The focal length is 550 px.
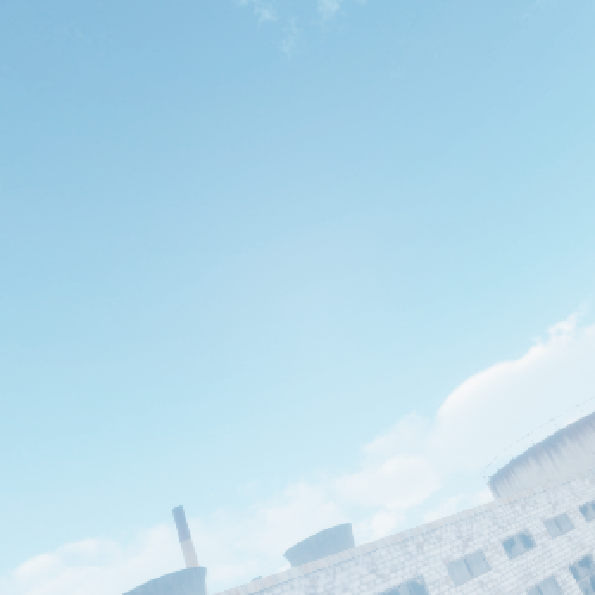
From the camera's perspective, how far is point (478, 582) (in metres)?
23.5

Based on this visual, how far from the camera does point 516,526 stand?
2725cm

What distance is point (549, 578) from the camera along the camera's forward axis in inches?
1061

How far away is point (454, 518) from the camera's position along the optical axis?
82.4ft

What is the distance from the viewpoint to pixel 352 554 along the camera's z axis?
2115cm

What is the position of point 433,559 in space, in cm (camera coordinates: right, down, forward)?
(621, 1185, 2319)

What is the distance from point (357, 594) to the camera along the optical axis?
20.4 meters

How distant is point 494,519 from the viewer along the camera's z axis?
26761mm

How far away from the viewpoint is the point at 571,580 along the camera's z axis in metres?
26.6

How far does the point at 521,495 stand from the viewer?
28766mm

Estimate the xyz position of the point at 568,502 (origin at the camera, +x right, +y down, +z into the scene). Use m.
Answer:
(16.92, 12.91, 31.02)
